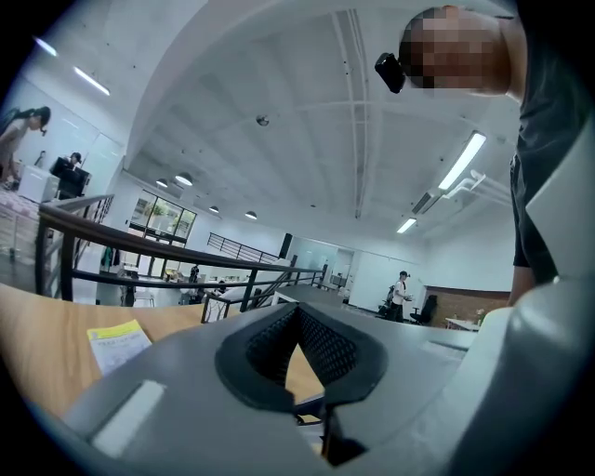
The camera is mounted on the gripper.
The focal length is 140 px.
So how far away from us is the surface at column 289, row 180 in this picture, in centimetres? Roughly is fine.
455 centimetres
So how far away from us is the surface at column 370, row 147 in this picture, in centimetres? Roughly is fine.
207 centimetres
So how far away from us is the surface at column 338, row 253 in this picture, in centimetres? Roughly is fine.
577 centimetres
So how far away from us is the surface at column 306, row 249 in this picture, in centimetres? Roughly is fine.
628 centimetres
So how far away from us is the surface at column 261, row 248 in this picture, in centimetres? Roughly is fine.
643 centimetres
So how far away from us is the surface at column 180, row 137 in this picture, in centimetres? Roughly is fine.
305 centimetres
